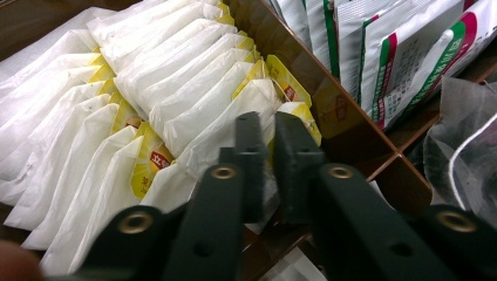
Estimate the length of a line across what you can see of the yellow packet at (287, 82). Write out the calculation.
Real span ≈ 1.1 cm
Endpoints: (277, 91), (294, 77)
Span in pixels = √((294 - 277)² + (91 - 77)²) = 22 px
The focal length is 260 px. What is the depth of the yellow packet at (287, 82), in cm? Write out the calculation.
Depth = focal length · real span / span in pixels = 260 · 1.1 / 22 = 13.0 cm
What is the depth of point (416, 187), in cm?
8.9
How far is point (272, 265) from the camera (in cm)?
8.1
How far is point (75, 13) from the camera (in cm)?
10.5
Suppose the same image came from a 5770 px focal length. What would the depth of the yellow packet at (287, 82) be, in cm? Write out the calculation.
Depth = focal length · real span / span in pixels = 5770 · 1.1 / 22 = 288.5 cm
